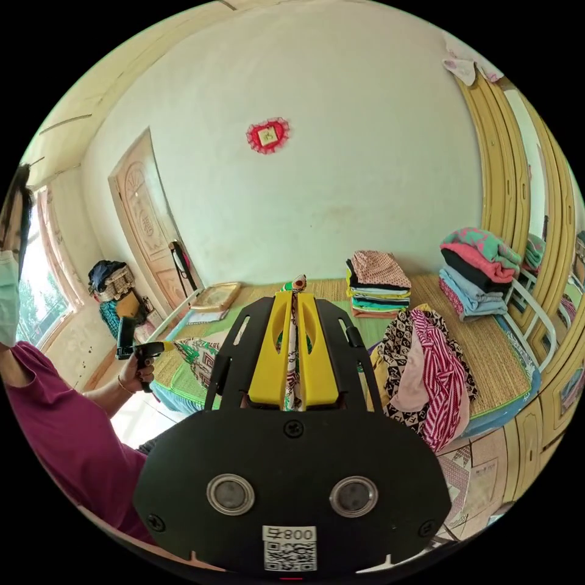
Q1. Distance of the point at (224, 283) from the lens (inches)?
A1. The range from the camera to the point at (224, 283) is 60.6 inches.

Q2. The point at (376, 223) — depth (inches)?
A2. From the lens, the point at (376, 223) is about 40.1 inches away.

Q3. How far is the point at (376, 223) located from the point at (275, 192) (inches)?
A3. In the real scene, the point at (376, 223) and the point at (275, 192) are separated by 27.8 inches, point to point.

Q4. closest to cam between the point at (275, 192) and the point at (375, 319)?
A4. Checking the point at (275, 192) against the point at (375, 319), the one with less depth is the point at (375, 319).

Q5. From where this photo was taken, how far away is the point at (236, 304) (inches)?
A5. Looking through the camera, the point at (236, 304) is about 51.6 inches away.

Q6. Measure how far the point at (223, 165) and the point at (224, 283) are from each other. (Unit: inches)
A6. The distance separating the point at (223, 165) and the point at (224, 283) is roughly 39.4 inches.

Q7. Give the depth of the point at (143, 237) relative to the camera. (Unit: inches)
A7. Relative to the camera, the point at (143, 237) sits at a depth of 59.0 inches.

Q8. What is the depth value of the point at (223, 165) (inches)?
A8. Looking through the camera, the point at (223, 165) is about 37.6 inches away.

